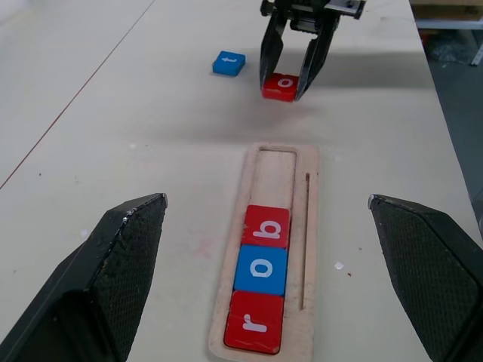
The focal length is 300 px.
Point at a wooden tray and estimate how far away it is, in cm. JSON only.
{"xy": [275, 170], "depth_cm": 23.6}
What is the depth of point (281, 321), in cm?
16.5
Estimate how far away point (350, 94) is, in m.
0.286
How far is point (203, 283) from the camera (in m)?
0.184
